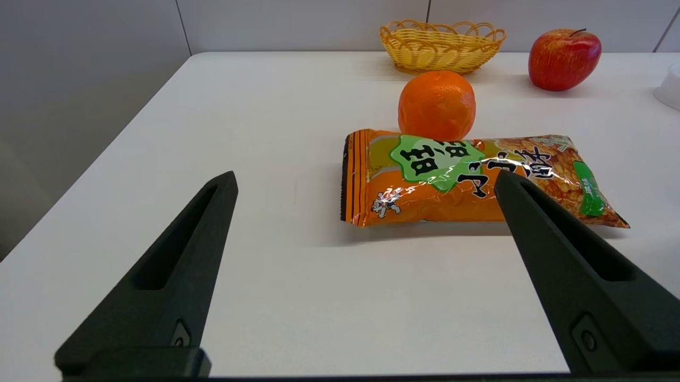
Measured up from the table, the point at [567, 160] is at 4.5 cm.
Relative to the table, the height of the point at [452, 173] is 4.5 cm.
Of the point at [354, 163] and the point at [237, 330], the point at [354, 163] is higher.
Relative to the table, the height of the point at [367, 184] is 3.0 cm.
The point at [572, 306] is 13.0 cm above the table.
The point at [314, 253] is 0.0 cm above the table.
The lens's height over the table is 20.1 cm.
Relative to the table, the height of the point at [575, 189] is 3.7 cm.
